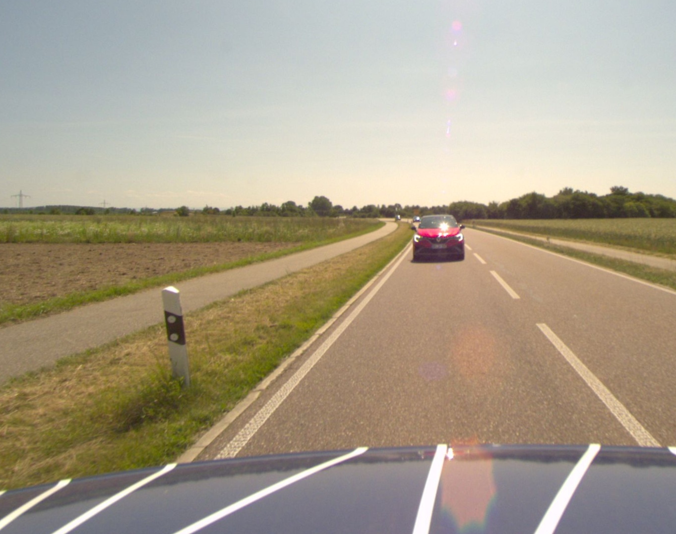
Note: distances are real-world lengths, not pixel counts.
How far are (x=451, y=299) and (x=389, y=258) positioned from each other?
8733 mm

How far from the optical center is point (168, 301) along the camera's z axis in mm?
12139

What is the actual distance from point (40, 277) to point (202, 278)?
6086 mm

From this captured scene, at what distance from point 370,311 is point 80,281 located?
12.4 metres

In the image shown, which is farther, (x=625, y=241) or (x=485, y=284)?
(x=625, y=241)

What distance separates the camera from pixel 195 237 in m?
39.2

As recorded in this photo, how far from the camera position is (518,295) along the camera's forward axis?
8.68 m

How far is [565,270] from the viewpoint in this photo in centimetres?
1150

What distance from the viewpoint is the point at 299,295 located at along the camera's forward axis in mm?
10662

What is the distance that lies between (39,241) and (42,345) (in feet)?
108

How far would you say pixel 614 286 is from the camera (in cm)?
883

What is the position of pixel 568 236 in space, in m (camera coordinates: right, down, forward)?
(19.57, -2.39, 34.91)

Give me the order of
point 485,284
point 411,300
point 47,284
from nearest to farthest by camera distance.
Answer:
1. point 411,300
2. point 485,284
3. point 47,284

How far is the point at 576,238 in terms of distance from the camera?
108ft

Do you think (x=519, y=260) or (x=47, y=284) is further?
(x=47, y=284)

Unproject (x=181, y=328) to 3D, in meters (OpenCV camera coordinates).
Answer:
(-2.47, 0.99, 8.61)

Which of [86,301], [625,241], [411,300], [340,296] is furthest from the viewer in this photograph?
[625,241]

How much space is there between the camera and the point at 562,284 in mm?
9518

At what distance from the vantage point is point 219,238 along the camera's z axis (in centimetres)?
3760

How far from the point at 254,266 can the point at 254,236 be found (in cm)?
1847

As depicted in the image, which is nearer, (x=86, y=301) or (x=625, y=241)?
(x=86, y=301)

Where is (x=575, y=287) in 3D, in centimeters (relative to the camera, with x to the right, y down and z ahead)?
(517, 50, 901)

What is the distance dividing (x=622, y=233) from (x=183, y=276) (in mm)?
24414
